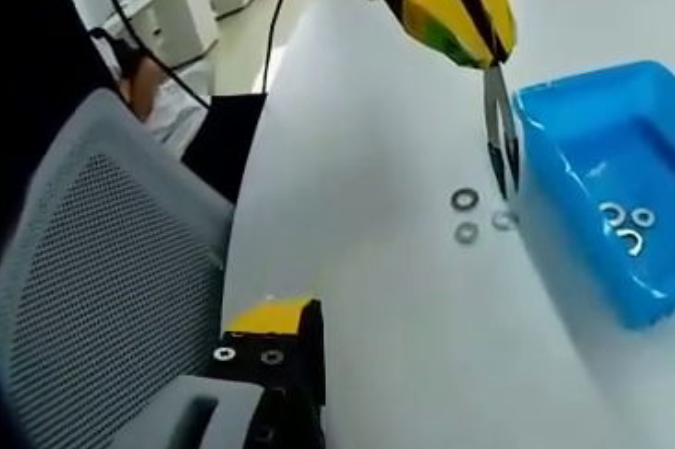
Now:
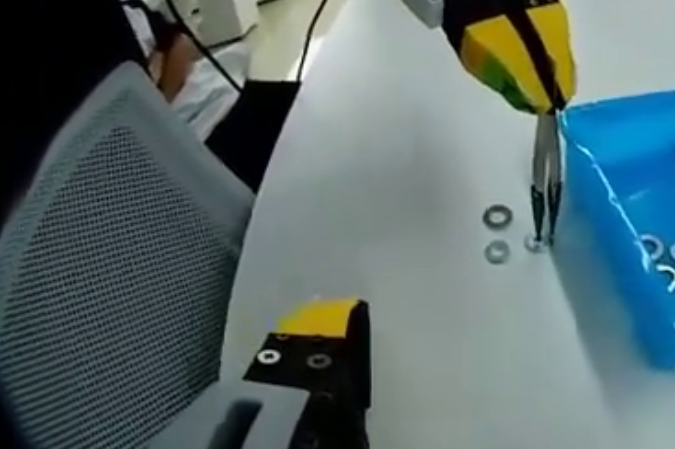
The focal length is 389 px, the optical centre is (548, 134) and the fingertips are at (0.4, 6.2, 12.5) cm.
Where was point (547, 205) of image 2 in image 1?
[506, 162]
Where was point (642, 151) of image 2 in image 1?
[599, 126]
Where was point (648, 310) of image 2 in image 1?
[615, 274]
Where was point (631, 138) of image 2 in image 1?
[587, 114]
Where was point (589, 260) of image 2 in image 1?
[555, 232]
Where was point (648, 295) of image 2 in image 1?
[613, 260]
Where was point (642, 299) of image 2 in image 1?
[609, 264]
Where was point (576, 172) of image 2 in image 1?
[534, 147]
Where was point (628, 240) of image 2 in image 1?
[588, 209]
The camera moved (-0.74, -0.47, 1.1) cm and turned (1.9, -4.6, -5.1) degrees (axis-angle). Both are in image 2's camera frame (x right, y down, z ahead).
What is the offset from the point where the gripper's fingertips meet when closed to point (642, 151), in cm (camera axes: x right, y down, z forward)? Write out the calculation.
In image 1: (599, 126)
Lens distortion: too large to triangulate
Depth by eye ≈ 28.7 cm
Right of the camera ≈ 7.1 cm
Down from the camera ≈ 1.3 cm
Offset = (right, down, depth) - fingertips = (7.1, 1.3, 28.7) - (0.4, 6.2, 12.5) = (6.7, -4.9, 16.2) cm
Would the fingertips close on that exact spot? no
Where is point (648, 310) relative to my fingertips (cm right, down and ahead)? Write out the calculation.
In image 1: (615, 274)
Lens distortion: too large to triangulate
Depth by eye ≈ 16.5 cm
Right of the camera ≈ 4.7 cm
Down from the camera ≈ 8.2 cm
Offset = (right, down, depth) - fingertips = (4.7, 8.2, 16.5) - (0.4, 6.2, 12.5) = (4.3, 2.0, 4.0) cm
Would the fingertips close on that exact spot? no
